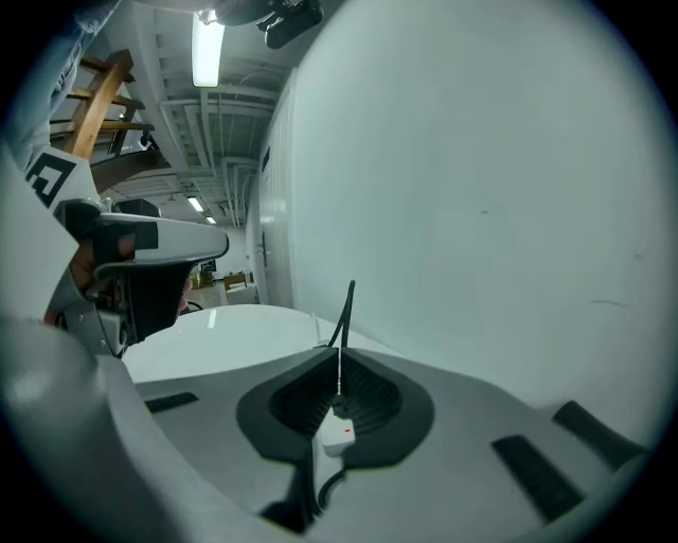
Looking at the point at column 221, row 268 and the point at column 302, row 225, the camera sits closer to the point at column 302, row 225.
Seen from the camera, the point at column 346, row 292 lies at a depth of 40.6 cm.
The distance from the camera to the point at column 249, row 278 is 351.4 cm.
